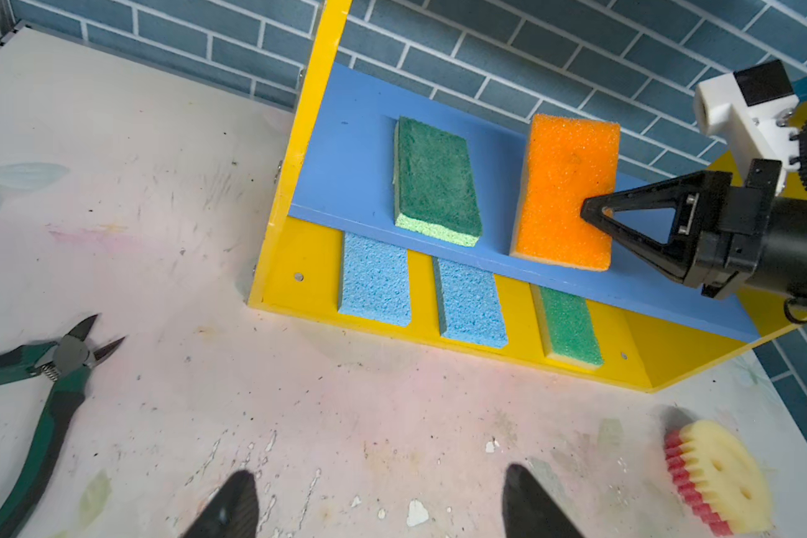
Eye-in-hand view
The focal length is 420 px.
> Suppose you skip the orange sponge seen at 572,157 except when it is nearer the camera than the light blue sponge seen at 468,297. Do you skip the orange sponge seen at 572,157?
no
> Which way should the orange sponge seen at 572,157 slide to get farther from the centre of the photo, right or left?
right
> Would the camera flash's light be weaker by the time it reached the light blue sponge seen at 468,297 than at the orange sponge seen at 572,157?
yes
